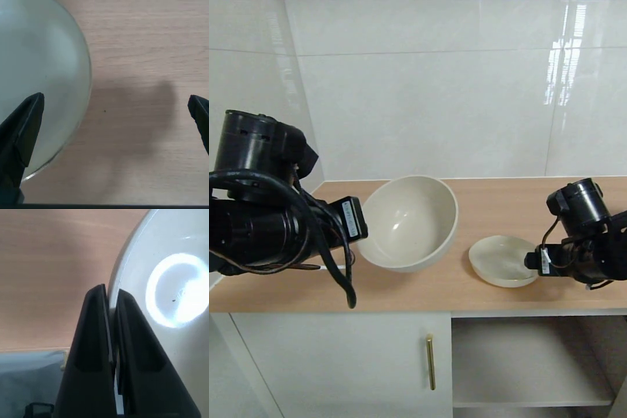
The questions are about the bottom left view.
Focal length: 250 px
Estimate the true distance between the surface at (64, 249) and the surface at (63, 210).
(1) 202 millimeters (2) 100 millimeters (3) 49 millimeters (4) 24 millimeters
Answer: 3
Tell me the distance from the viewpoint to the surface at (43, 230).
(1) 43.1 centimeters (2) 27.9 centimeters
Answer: 2
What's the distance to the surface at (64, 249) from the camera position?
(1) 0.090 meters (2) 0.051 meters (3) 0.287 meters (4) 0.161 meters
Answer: 3
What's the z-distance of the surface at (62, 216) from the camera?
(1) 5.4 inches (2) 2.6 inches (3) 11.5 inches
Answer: 3
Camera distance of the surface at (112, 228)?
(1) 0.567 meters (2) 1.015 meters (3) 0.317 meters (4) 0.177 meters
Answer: 3
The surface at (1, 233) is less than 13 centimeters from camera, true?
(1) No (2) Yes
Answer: 1
